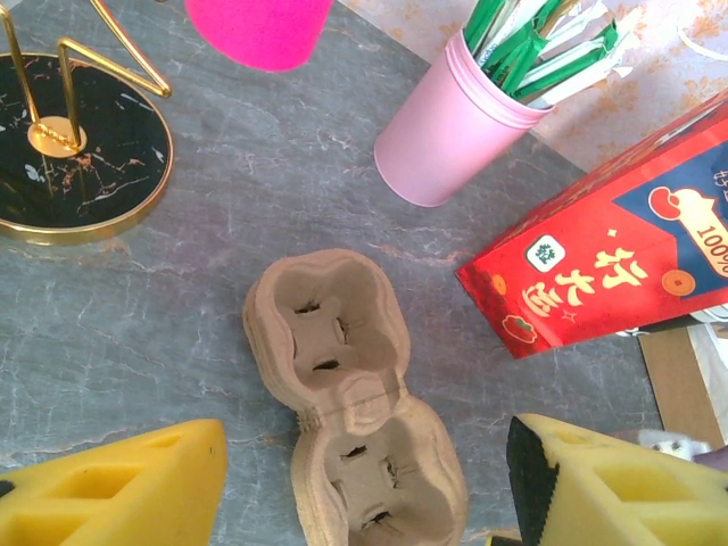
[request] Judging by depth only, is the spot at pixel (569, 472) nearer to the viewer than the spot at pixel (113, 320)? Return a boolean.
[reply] True
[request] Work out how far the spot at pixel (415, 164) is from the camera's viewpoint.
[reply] Roughly 440 millimetres
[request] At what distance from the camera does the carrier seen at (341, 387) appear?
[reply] Roughly 283 millimetres
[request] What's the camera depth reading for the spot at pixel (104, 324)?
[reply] Roughly 306 millimetres
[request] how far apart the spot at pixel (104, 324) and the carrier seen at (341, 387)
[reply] Roughly 170 millimetres
